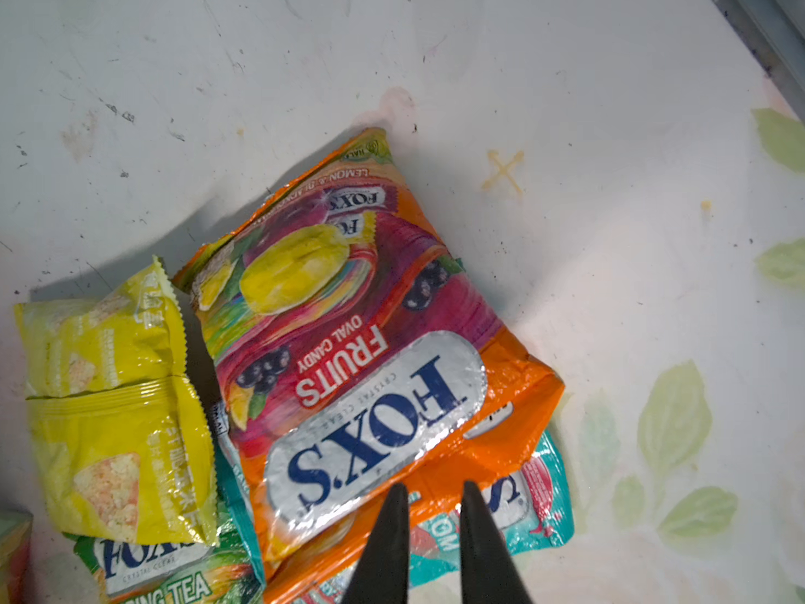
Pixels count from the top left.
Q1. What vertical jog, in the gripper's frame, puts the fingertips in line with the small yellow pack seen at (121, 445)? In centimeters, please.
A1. Down: 5.1 centimeters.

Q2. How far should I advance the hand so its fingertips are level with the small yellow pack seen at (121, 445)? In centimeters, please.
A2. 6.5 centimeters.

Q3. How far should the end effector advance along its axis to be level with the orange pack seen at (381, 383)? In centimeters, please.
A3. 5.2 centimeters.

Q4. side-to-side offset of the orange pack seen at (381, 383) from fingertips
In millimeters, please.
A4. Left: 17 millimeters.

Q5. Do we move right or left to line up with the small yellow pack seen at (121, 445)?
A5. Left.

